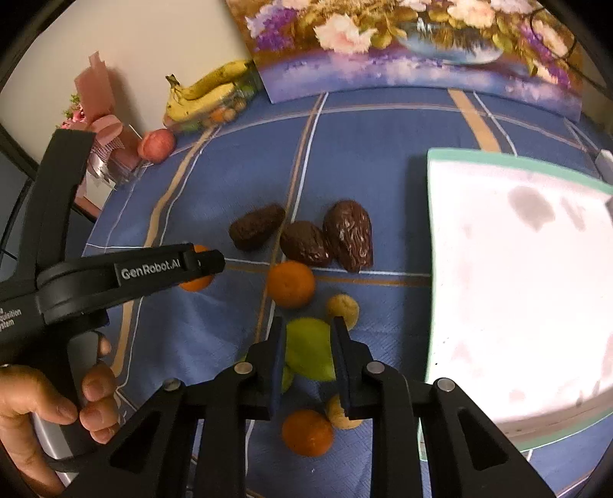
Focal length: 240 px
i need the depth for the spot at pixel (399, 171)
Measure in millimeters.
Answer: 197
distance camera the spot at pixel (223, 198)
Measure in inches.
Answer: 10.4
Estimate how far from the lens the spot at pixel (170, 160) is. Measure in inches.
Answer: 15.2
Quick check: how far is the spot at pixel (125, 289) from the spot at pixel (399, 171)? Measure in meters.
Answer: 0.224
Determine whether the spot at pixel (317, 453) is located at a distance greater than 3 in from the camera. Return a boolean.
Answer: true
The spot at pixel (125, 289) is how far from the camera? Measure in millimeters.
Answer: 69
